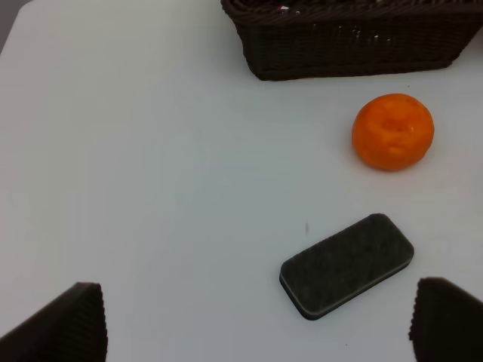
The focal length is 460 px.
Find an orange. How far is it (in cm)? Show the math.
Pixel: (393, 131)
Opposite edges: (352, 132), (434, 132)
Apparent size = 434 - 352 = 82 px
Actual size ≈ 7.4 cm
Distance from the camera = focal length · actual size / apparent size = 460 · 7.4 / 82 = 41.5 cm
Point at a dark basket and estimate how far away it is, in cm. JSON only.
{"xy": [354, 46], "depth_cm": 48.1}
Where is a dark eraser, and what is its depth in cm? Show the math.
Pixel: (348, 264)
Opposite edges: (289, 297), (400, 231)
Apparent size = √((400 - 289)² + (297 - 231)²) = 129 px
Actual size ≈ 11.4 cm
Distance from the camera = focal length · actual size / apparent size = 460 · 11.4 / 129 = 40.7 cm
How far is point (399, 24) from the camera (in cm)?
45.9
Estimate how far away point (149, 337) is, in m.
0.36
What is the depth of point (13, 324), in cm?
36.6
